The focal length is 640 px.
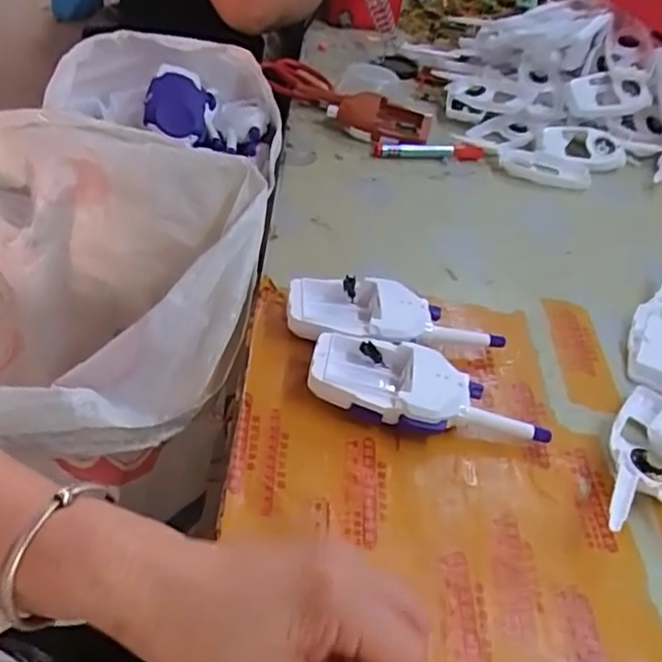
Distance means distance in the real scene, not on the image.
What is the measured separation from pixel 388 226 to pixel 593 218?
0.789ft

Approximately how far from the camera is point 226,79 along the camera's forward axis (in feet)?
2.541

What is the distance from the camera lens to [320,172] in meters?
0.726

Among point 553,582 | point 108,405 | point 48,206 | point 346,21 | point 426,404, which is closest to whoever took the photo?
point 553,582

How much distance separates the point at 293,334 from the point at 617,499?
24.5 centimetres

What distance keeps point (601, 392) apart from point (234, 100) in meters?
0.543

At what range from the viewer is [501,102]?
2.711ft

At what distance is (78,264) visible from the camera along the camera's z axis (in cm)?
59.9

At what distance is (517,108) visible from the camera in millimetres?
825

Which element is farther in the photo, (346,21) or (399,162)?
(346,21)

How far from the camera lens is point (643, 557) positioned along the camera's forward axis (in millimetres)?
393

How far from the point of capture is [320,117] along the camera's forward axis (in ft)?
2.600

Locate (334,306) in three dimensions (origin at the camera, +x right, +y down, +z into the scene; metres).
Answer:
(0.002, -0.019, 0.505)

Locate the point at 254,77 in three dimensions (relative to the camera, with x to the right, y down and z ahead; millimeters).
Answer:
(-91, -302, 762)

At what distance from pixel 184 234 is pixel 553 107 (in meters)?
0.523

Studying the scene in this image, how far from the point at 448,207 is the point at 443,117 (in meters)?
0.196

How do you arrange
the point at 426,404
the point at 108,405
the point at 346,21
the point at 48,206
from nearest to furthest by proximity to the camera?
the point at 426,404, the point at 108,405, the point at 48,206, the point at 346,21

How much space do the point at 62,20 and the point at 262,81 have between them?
220.0 centimetres

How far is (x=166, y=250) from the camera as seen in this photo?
0.571 metres

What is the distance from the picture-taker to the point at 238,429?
417 millimetres

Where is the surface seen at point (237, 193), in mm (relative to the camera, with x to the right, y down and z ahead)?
(-79, -117, 542)

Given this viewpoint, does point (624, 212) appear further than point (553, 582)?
Yes
